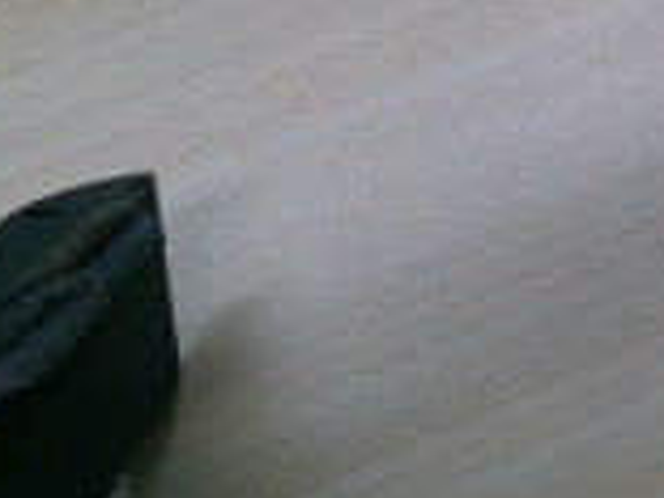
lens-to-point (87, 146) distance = 12.3 cm.
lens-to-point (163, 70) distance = 12.5 cm.
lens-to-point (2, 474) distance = 7.1 cm.
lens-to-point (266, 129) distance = 12.0 cm.
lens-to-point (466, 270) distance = 10.8 cm.
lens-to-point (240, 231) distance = 11.5 cm.
